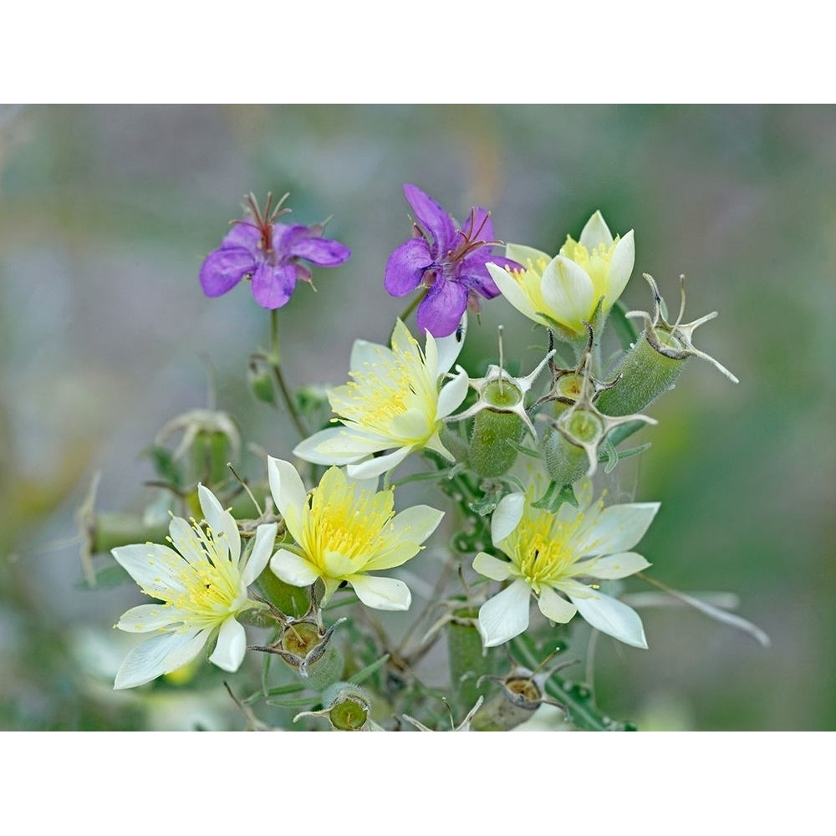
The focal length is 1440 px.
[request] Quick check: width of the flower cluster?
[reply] 11.7 centimeters or so.
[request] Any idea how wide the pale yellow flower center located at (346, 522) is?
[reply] Somewhere near 1.7 centimeters.
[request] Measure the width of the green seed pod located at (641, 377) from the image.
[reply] Maybe 0.9 centimeters.
